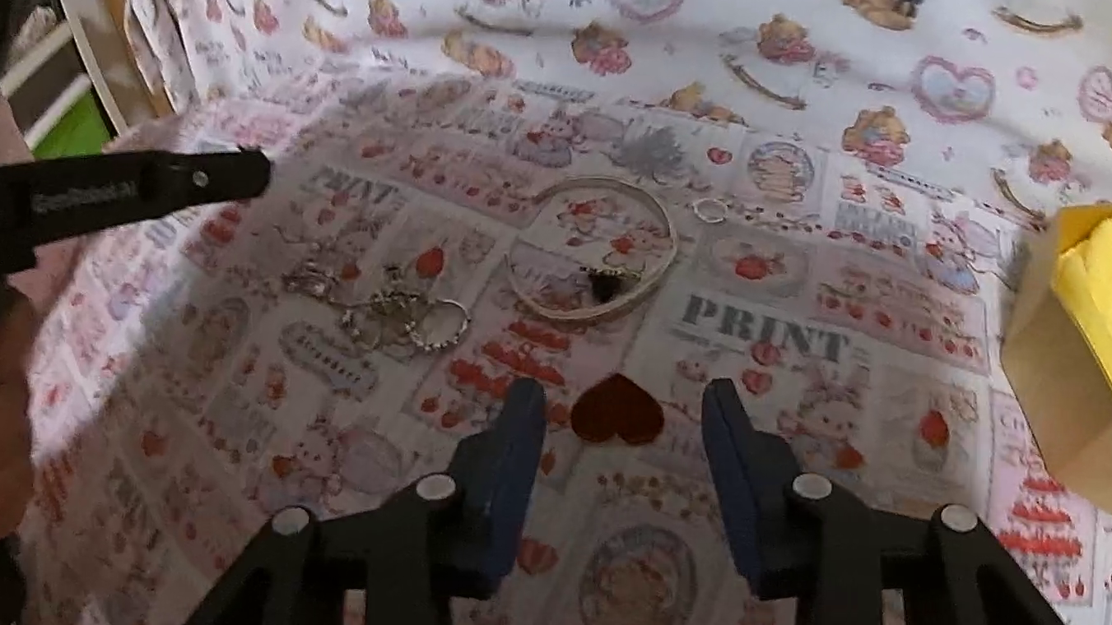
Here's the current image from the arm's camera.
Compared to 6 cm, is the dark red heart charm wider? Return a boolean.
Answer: false
